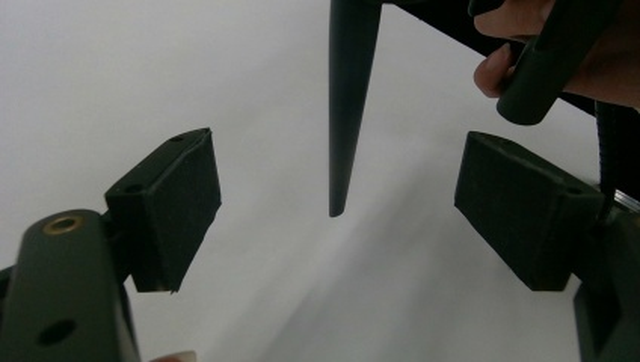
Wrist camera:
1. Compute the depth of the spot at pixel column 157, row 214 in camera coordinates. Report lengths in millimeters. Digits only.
71
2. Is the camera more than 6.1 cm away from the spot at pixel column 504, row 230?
yes
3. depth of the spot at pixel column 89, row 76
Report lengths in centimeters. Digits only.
23.1
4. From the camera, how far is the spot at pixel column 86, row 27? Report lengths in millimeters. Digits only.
259
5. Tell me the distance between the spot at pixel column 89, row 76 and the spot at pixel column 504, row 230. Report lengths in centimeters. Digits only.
27.2
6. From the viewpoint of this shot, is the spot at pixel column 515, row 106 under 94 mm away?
no
